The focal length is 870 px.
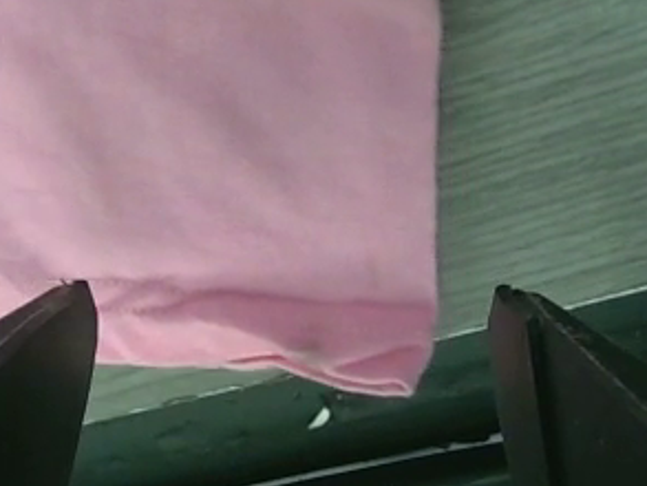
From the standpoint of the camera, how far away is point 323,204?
186 mm

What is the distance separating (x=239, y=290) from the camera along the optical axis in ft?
0.645

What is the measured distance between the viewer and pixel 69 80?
177 mm

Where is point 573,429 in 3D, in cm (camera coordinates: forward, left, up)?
(11.2, -3.2, -2.4)

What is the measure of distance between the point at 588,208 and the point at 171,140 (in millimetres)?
89

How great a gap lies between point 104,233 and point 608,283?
0.112 meters

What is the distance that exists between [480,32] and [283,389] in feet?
0.363

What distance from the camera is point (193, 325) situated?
7.81 inches

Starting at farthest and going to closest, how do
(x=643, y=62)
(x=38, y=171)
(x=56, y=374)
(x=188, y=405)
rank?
(x=188, y=405), (x=38, y=171), (x=643, y=62), (x=56, y=374)

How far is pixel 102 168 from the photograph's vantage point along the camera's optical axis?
185 millimetres

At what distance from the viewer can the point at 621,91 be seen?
17.0 cm

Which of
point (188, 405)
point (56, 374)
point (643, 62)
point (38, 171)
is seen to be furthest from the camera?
point (188, 405)

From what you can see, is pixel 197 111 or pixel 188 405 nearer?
pixel 197 111

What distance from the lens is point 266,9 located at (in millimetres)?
166

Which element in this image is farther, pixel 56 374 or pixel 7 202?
pixel 7 202

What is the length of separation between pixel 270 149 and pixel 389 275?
0.128ft

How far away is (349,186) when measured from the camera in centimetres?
18.3

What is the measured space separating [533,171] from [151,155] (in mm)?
80

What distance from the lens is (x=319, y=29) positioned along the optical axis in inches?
6.60

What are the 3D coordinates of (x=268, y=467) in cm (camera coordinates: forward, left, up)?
(24.9, 1.6, -6.4)

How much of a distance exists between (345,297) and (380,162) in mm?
33

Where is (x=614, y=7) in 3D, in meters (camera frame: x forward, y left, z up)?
(0.162, -0.055, 0.045)
